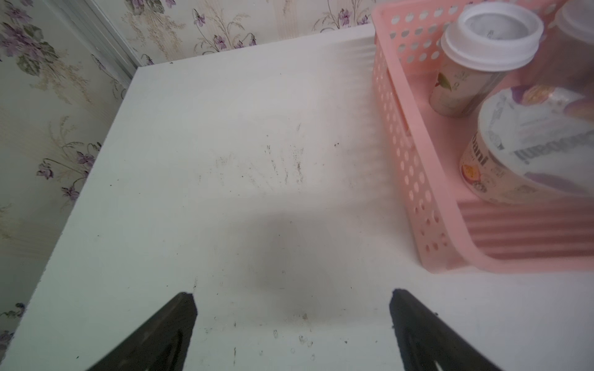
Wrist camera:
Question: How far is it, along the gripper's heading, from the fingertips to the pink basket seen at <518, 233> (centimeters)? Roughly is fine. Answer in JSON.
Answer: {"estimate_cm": 8}

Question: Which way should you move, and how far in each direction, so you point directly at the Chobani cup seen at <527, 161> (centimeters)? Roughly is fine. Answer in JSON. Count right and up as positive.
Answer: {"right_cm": 17, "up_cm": 3}

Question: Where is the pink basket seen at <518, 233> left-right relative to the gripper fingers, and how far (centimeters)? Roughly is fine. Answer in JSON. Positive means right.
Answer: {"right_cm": 19}

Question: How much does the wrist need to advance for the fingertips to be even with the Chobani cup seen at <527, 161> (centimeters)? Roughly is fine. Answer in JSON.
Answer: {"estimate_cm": 8}

